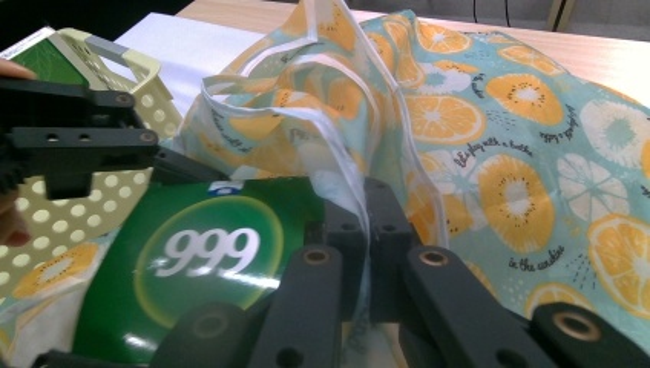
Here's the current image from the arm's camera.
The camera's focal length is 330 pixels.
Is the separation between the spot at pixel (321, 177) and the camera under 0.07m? No
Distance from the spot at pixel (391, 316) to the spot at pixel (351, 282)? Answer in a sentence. Measured point to point, the spot at pixel (351, 282) and the spot at pixel (391, 316) are 0.013m apart.
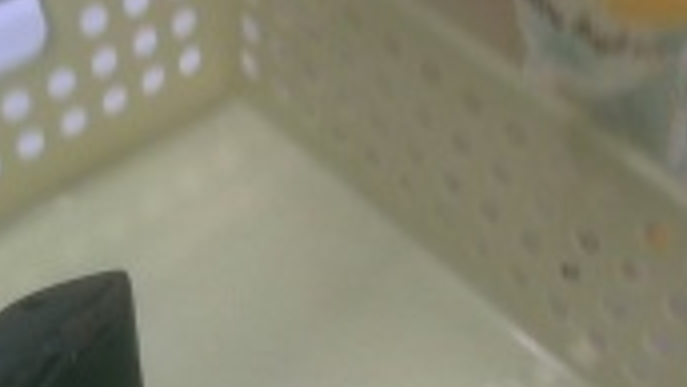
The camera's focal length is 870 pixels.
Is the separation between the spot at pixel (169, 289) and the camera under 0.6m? Yes
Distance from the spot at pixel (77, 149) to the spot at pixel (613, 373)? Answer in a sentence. Measured point to point, the spot at pixel (613, 373) and the spot at pixel (77, 149) are 0.180m apart.
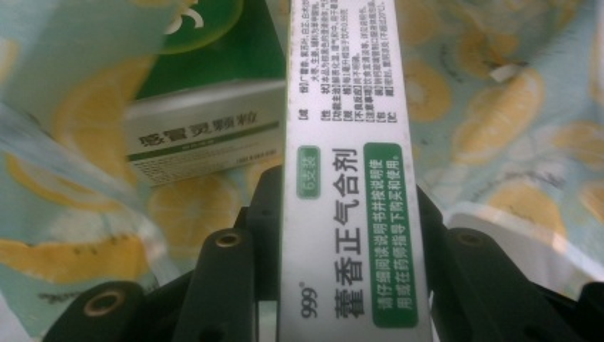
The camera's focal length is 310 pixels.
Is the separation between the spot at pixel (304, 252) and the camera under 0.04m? No
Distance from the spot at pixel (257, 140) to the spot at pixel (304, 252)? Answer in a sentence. Measured point to point, the spot at pixel (304, 252) and the spot at pixel (257, 140) are 0.092m apart.
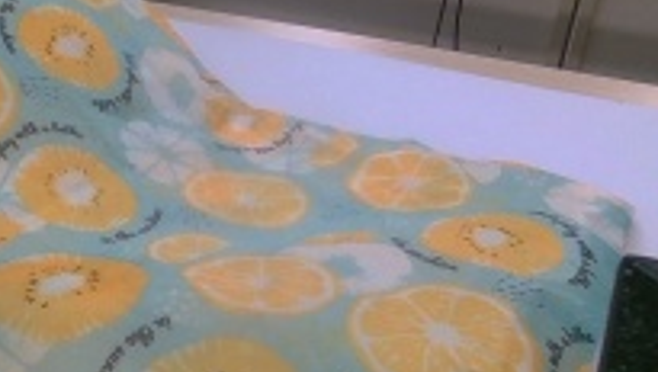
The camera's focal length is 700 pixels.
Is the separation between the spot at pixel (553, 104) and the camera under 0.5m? Yes
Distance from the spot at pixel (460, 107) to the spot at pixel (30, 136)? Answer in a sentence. Measured point to point, the spot at pixel (30, 136) and the spot at pixel (460, 107) are 0.220m apart.
